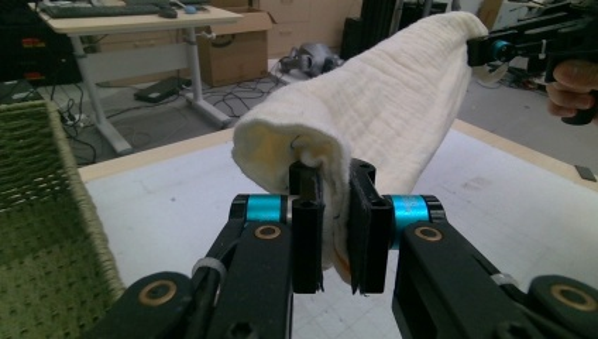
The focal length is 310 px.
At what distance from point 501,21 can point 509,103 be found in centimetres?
186.2

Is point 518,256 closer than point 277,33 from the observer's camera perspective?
Yes

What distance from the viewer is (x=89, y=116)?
180.0cm

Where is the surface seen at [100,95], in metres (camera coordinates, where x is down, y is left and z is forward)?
(-0.521, 1.395, 2.136)

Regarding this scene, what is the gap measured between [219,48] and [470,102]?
2.08 metres

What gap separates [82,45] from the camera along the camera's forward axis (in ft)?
4.83

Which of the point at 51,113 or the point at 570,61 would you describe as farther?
the point at 51,113

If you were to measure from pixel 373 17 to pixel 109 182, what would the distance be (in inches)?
112.61

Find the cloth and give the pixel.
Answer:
(381, 106)

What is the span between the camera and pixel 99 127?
1.67m

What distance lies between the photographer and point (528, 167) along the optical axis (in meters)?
0.50

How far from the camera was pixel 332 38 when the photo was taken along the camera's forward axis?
10.801 ft

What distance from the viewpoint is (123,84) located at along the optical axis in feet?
7.42

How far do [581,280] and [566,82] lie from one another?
0.21 meters

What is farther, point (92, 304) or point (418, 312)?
point (92, 304)

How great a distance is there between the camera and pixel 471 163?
0.50m

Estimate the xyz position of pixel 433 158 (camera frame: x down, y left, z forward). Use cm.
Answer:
(-1.7, -22.1, 50.1)

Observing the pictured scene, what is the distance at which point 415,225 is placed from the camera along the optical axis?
0.07 metres
